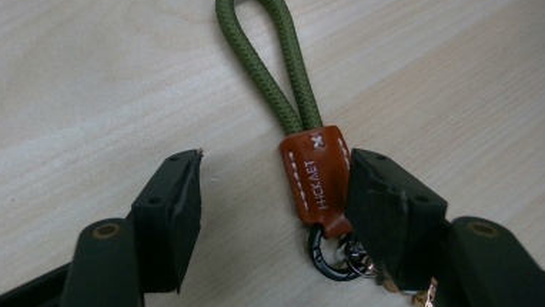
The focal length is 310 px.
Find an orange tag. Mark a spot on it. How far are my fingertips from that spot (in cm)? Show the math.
Where the fingertips would meet: pixel (277, 170), depth ≈ 11.4 cm
Orange tag: pixel (314, 153), depth ≈ 10.9 cm
Forward = object depth − fingertip depth = 10.9 − 11.4 = -0.5 cm
Right of the fingertips ≈ 1.3 cm
Down from the fingertips ≈ -0.6 cm
Distance = √(forward² + right² + down²) = √((-0.5)² + 1.3² + (-0.6)²) = 1.5 cm
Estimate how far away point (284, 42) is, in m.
0.117
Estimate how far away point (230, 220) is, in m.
0.114
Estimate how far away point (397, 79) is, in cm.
13.1
